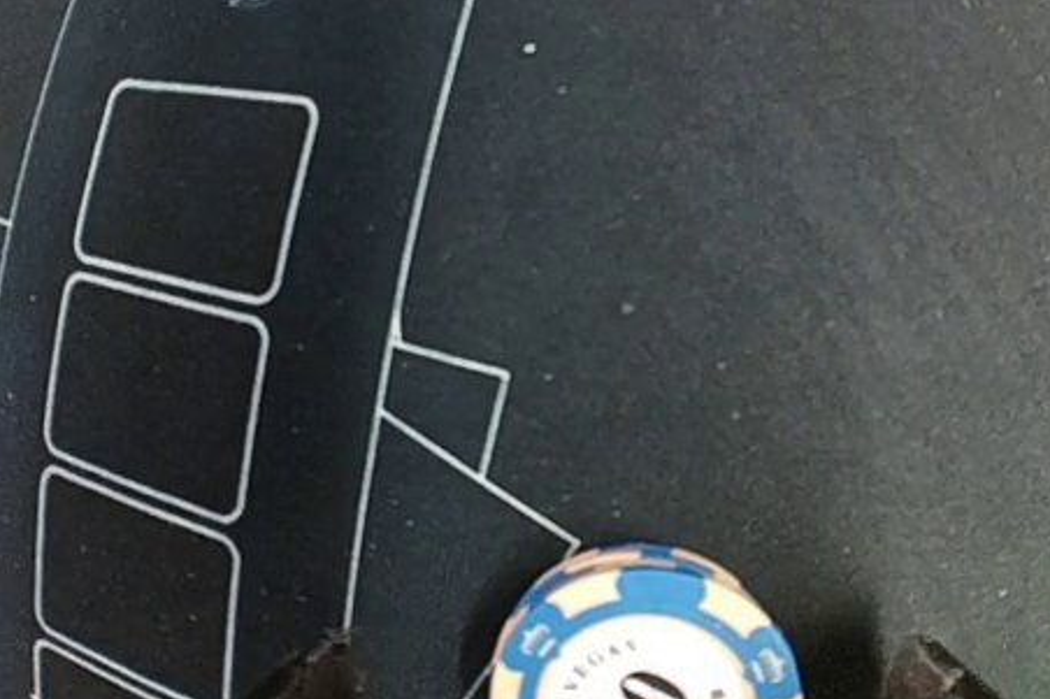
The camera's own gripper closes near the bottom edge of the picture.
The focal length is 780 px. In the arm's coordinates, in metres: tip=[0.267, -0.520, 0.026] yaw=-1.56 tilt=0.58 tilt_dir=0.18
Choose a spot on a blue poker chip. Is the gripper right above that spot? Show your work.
Blue poker chip: at (649, 679)
Where the gripper would land: (622, 686)
Gap right in the image ≈ 0.003 m
Gap up in the image ≈ 0.003 m
Image right, in the arm's axes = (cos(yaw), sin(yaw)) = (cos(-1.56), sin(-1.56)) = (0.011, -1.000)
Image up, in the arm's axes = (-sin(yaw), cos(yaw)) = (1.000, 0.011)
Move = gap right × image right + gap up × image up = 0.003 × (0.011, -1.000) + 0.003 × (1.000, 0.011) = (0.003, -0.003) m
New position = tip + move = (0.267, -0.520) + (0.003, -0.003) = (0.270, -0.523) m
Distance to move = √(0.003² + (-0.003)²) = 0.004 m
Lined up (within 0.02 m)? 0.004 < 0.02, so yes
